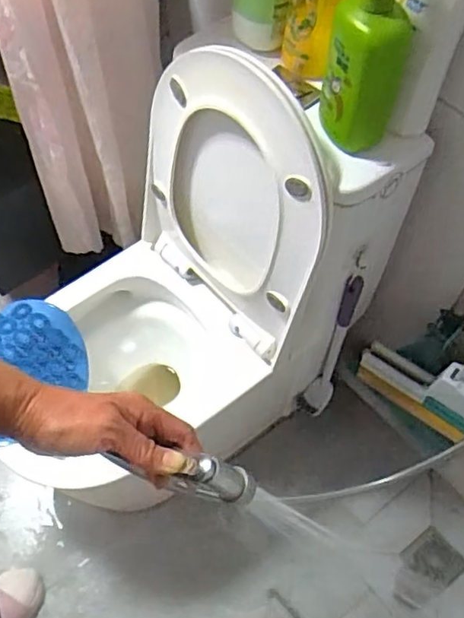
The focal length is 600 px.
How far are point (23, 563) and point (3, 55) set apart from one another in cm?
99.3

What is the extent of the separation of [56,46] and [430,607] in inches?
48.26

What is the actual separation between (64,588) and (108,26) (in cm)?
106.2

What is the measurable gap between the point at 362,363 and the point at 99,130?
0.600 metres

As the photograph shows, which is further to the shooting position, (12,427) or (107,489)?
(107,489)

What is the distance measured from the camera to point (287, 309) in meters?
0.895

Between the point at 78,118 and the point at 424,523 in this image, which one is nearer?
the point at 78,118

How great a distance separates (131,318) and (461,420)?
628mm

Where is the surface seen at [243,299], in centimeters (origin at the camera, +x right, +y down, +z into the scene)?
(1.7, -1.6, 97.7)

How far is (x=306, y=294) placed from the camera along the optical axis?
89.3cm

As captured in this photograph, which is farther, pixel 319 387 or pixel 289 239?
pixel 319 387

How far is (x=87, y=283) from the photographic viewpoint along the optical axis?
43.98 inches

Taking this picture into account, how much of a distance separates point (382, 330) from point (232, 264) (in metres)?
0.349

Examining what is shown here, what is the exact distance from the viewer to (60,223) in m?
1.235

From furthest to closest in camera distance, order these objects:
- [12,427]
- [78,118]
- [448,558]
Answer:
[448,558] → [78,118] → [12,427]

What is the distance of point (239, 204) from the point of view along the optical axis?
3.109 ft

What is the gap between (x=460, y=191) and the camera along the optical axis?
875mm

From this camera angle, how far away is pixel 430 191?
0.901 m

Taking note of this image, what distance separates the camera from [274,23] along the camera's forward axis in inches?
32.61

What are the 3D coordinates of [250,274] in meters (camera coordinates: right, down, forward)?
(0.030, -0.061, 1.057)

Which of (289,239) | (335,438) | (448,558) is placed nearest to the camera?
(289,239)

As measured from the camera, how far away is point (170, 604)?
3.985 feet

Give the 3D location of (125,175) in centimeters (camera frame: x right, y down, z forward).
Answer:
(-20.0, -24.7, 110.8)
